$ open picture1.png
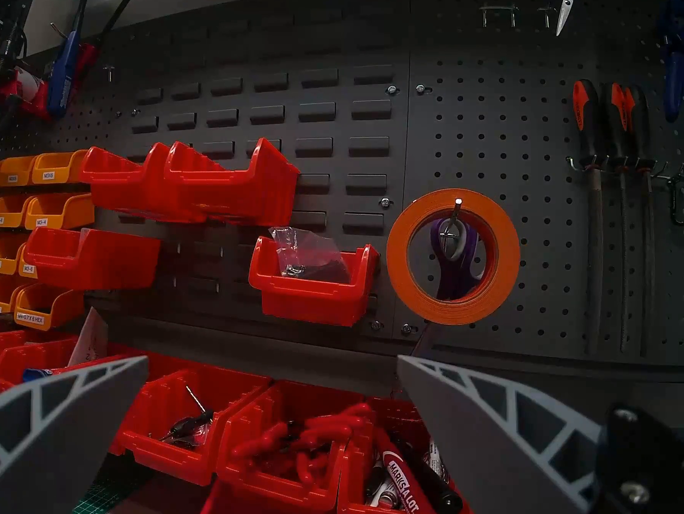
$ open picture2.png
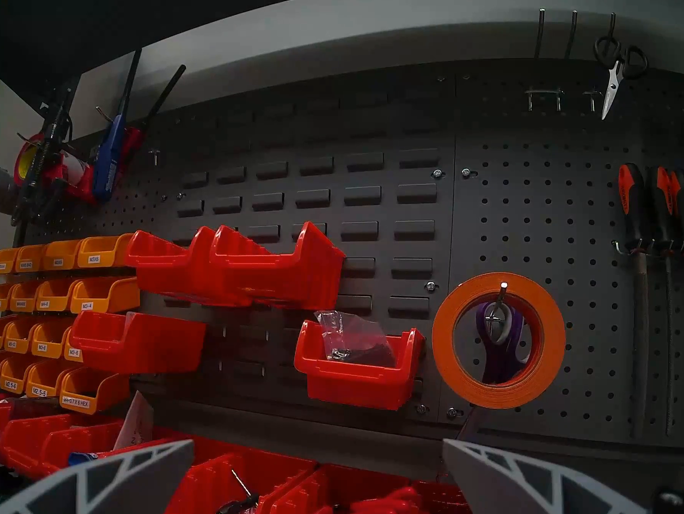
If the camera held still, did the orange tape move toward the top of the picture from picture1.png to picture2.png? no
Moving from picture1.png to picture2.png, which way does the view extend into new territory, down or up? up
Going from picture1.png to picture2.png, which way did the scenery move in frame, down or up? down
